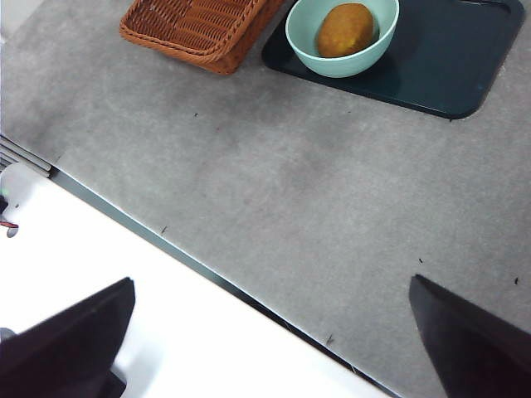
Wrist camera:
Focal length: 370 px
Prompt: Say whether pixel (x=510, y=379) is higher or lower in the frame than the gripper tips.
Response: Lower.

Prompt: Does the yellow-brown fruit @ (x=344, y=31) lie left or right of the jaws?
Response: Right.

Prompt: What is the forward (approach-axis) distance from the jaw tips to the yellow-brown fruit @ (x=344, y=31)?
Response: 33.8 centimeters.

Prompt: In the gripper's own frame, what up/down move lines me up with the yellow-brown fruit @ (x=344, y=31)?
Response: Up: 9.3 centimeters.

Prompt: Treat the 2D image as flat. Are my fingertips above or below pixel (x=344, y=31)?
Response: Below.

